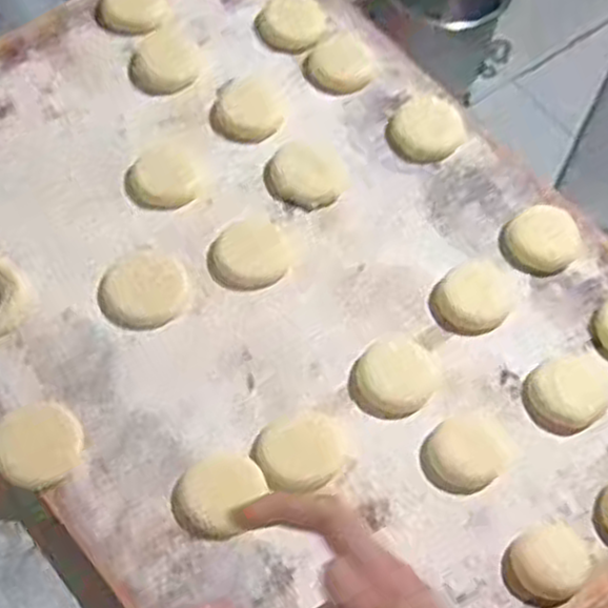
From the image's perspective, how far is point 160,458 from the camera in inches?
20.16

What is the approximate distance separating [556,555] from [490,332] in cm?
16.0

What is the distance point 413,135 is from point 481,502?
29.4cm

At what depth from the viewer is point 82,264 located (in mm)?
582

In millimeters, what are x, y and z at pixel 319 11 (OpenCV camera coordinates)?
(11, -229, 720)

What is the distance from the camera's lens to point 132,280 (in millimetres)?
577

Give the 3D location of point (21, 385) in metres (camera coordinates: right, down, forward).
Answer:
(-0.185, 0.053, 0.530)

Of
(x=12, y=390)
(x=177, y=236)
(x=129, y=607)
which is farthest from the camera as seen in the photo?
(x=177, y=236)

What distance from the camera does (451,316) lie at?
58.0cm

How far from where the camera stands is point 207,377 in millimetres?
540

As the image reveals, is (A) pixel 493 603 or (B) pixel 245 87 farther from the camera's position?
(B) pixel 245 87

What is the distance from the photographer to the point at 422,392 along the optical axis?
1.745ft

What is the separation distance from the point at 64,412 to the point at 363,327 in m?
0.208

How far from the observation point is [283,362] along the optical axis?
54.9cm

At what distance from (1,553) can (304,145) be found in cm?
36.8

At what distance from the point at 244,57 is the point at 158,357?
0.270m

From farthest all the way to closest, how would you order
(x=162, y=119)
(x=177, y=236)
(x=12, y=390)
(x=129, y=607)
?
(x=162, y=119) > (x=177, y=236) > (x=12, y=390) > (x=129, y=607)

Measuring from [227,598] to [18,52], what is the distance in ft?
1.550

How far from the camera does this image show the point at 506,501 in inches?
20.02

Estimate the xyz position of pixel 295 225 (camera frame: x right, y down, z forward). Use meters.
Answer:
(-0.007, -0.053, 0.612)

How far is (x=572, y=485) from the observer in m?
0.516

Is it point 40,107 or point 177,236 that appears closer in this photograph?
point 177,236

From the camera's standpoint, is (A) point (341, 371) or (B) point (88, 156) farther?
(B) point (88, 156)
